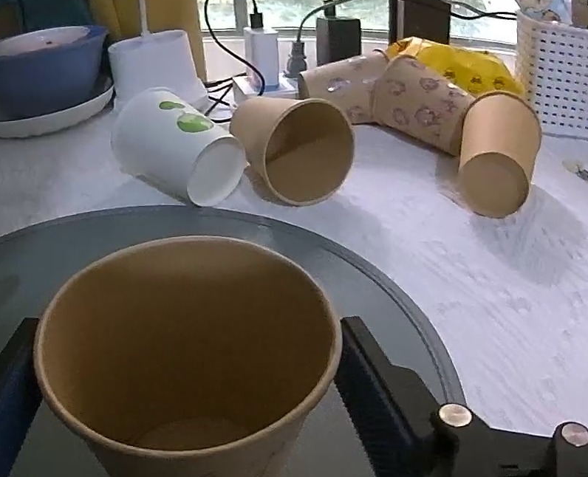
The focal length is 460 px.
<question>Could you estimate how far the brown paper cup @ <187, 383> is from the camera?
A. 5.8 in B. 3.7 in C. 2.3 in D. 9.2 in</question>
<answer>A. 5.8 in</answer>
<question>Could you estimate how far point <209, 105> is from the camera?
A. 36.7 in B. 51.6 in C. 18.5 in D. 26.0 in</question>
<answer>C. 18.5 in</answer>
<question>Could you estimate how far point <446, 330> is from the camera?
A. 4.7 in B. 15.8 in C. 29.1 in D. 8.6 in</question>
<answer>D. 8.6 in</answer>
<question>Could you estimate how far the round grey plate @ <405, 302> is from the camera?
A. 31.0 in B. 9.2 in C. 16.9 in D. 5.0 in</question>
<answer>B. 9.2 in</answer>
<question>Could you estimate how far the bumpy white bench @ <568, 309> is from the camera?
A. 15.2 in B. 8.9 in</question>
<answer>B. 8.9 in</answer>
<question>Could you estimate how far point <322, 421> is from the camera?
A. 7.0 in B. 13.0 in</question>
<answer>A. 7.0 in</answer>
